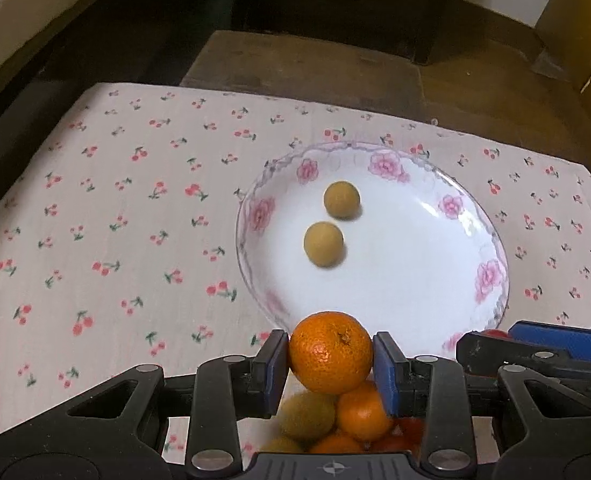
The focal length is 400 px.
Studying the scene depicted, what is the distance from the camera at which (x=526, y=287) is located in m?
0.292

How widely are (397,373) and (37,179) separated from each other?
0.319 metres

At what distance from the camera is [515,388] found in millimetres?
79

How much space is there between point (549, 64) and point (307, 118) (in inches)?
47.84

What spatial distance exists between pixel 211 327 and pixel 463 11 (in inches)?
56.50

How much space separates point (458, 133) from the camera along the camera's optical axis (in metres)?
0.391

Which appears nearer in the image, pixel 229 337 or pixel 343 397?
pixel 343 397

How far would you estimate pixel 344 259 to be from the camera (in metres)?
0.281

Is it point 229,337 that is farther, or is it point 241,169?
point 241,169

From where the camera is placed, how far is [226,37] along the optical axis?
1.570 ft

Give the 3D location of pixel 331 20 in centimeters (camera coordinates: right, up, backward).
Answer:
(8.3, 57.8, -94.7)

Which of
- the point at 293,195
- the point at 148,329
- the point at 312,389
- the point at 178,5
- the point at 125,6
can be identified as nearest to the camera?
the point at 312,389

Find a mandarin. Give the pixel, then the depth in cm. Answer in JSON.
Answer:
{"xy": [330, 352], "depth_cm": 14.4}

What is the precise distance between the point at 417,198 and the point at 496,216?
3.46 inches

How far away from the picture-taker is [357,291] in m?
0.267

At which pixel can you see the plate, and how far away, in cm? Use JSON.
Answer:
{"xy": [447, 262], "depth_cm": 28.7}

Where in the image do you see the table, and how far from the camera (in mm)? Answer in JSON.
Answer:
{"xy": [82, 230], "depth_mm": 269}

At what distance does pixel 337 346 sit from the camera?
0.144 m

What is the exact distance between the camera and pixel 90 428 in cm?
6.5

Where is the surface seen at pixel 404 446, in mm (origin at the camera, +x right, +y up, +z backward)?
(58, -113, -194)
